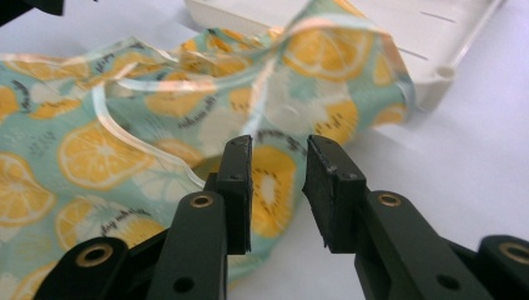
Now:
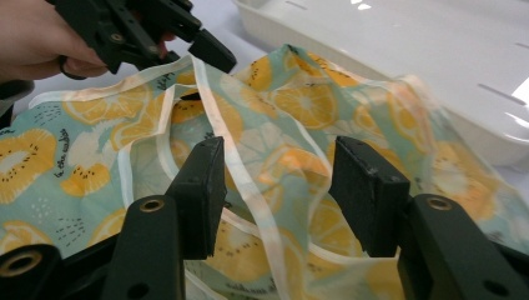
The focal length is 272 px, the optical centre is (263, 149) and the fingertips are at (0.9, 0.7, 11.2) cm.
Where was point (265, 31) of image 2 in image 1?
[211, 20]
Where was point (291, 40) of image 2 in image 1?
[232, 24]
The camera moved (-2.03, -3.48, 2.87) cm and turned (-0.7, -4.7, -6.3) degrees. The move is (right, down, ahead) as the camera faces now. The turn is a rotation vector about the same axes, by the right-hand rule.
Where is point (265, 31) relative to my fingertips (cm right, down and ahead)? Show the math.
Same point in image 1: (211, 20)
Lens distortion: small
Corrected for the turn = (211, 20) rotated by (0.7, 4.7, 6.3) degrees = (248, 14)
Disparity in x = 248 - 265 = -17 px
Pixels from centre = 248 - 263 = -15 px
Depth = (focal length * move right - pixels from centre * move ahead) / disparity = (272 * (-2.03) - (-15) * 2.87) / (-17) = (-552.16 - (-43.05)) / (-17) = -509.11 / (-17) = 29.9 cm
Right of the camera = (x - centre x) * depth / focal length = (265 - 263) * 29.9 / 272 = 0.2 cm
Down from the camera = (y - centre y) * depth / focal length = (31 - 149) * 29.9 / 272 = -13.0 cm
Offset = (right, down, depth) - fingertips = (0.2, -13.0, 29.9) - (0.9, 0.7, 11.2) = (-0.7, -13.7, 18.7) cm
Would the fingertips close on that exact spot? no
